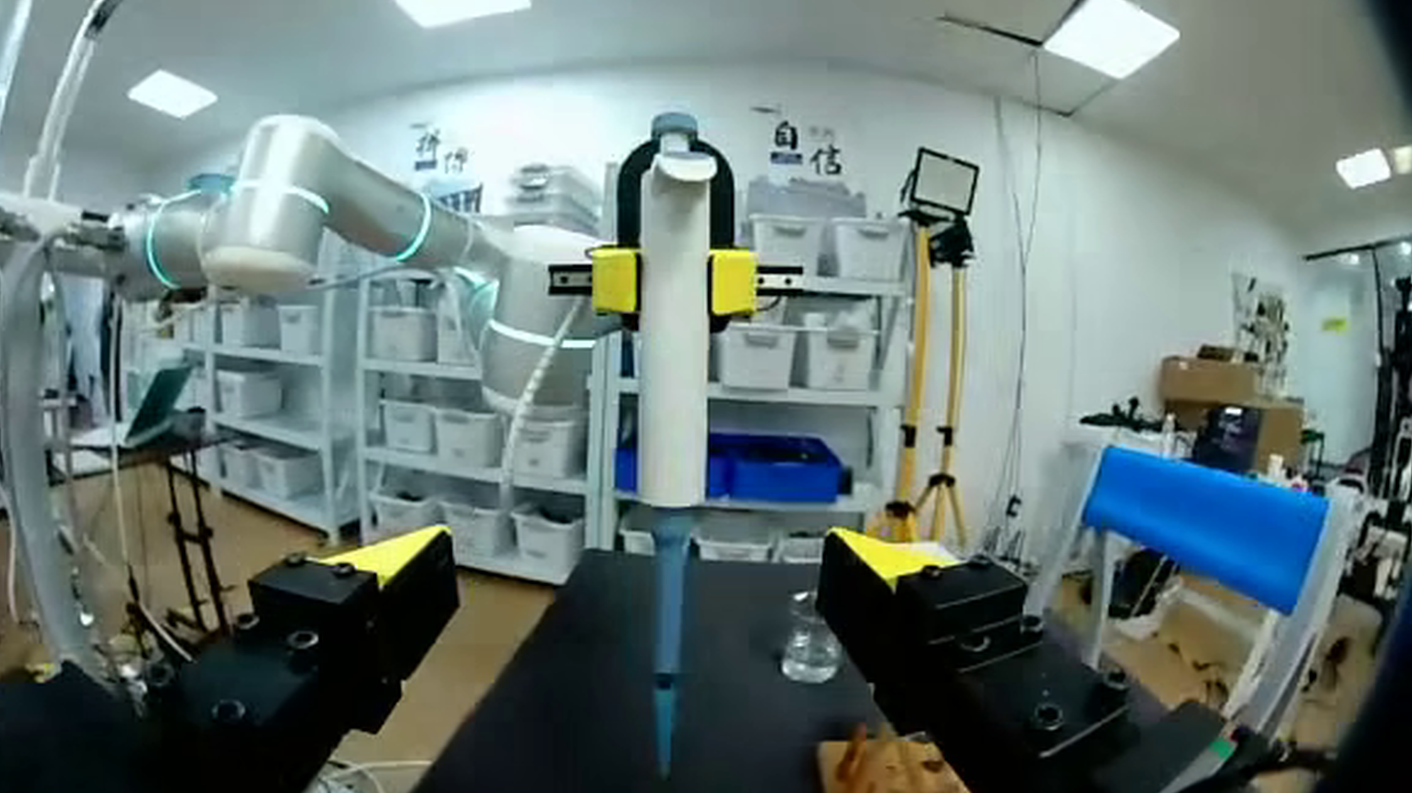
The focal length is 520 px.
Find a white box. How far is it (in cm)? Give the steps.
Pixel: (754, 356)
Endpoints: (756, 324), (756, 387)
Apparent size = 387 − 324 = 63 px
Physical size ≈ 23.0 cm
Depth = focal length × physical size / apparent size = 520 × 23.0 / 63 = 189.8 cm
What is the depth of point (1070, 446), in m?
1.79
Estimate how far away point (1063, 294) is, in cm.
211.4
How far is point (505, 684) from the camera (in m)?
0.41
